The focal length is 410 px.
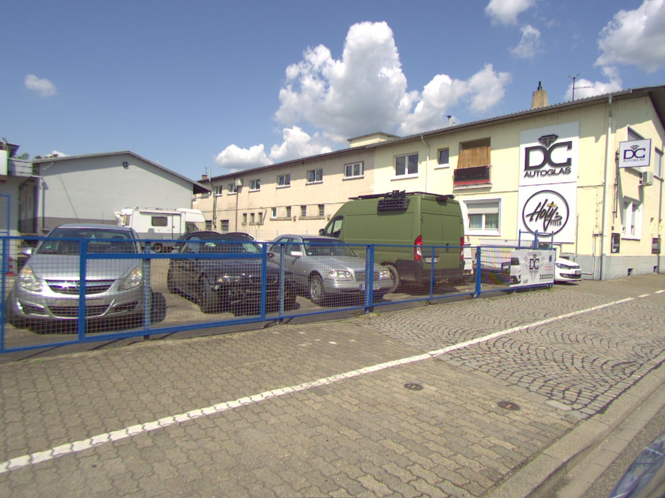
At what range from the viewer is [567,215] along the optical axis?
1805cm

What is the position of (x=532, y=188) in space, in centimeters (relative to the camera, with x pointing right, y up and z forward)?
(921, 270, 1918)

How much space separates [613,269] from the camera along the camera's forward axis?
1679 centimetres

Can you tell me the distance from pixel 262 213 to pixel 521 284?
27.8 m

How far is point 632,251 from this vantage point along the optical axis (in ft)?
60.9

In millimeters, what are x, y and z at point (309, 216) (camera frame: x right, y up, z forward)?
(-1772, 2382, 31635)

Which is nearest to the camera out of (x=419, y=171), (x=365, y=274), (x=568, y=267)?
(x=365, y=274)

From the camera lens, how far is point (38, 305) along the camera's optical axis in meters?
4.28

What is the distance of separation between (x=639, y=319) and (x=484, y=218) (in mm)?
13357

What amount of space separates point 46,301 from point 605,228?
1898 cm

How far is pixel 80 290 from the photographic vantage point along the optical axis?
550cm

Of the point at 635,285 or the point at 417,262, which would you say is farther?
the point at 635,285

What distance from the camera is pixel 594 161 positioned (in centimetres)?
1733

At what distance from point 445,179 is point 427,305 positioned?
15191 mm

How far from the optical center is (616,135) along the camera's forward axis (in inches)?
660

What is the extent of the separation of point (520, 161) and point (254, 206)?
24.3 metres

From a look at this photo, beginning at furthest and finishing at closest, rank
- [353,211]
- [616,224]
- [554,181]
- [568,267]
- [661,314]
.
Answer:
[554,181] → [616,224] → [568,267] → [353,211] → [661,314]

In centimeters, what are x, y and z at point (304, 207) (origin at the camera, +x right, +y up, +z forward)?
(-223, 314, 3250)

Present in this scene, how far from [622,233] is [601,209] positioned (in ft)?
4.99

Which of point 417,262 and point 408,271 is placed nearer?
point 417,262

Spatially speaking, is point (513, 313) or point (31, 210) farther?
point (31, 210)

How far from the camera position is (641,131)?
62.4 ft

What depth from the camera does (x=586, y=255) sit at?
57.4 ft
